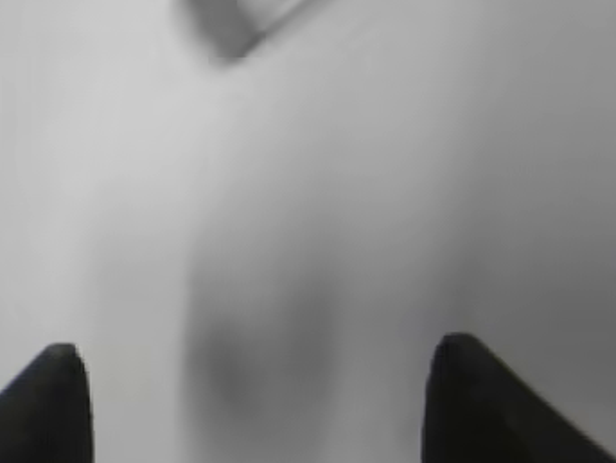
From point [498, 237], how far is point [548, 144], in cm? 1.9
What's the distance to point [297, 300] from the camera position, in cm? 16.2
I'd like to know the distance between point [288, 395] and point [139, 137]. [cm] 5.5
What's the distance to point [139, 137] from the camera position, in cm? 15.7
